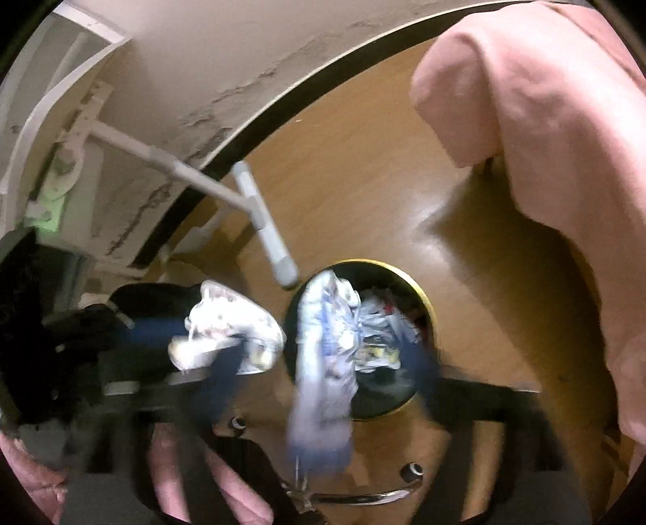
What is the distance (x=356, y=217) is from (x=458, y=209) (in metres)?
0.242

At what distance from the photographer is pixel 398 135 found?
56.9 centimetres

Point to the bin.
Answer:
[428,307]

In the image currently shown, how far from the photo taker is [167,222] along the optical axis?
2.669ft

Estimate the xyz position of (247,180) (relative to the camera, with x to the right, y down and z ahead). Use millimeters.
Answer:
(-228, -259, 712)

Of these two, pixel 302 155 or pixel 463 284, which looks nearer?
pixel 463 284

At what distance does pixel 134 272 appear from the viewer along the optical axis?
893 millimetres

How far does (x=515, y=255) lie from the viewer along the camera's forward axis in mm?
415

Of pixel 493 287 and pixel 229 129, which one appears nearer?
pixel 493 287

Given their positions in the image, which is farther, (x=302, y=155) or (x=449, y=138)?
(x=302, y=155)

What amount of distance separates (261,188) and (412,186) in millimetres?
437

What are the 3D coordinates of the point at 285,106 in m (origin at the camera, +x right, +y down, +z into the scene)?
(-0.117, -0.511, 0.681)

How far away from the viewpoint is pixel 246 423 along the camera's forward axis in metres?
0.625

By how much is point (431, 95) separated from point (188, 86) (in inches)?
24.85

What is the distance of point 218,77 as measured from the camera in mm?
508

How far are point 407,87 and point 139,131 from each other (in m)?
0.802

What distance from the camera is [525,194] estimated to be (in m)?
0.223

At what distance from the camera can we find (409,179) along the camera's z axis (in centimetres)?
54.1
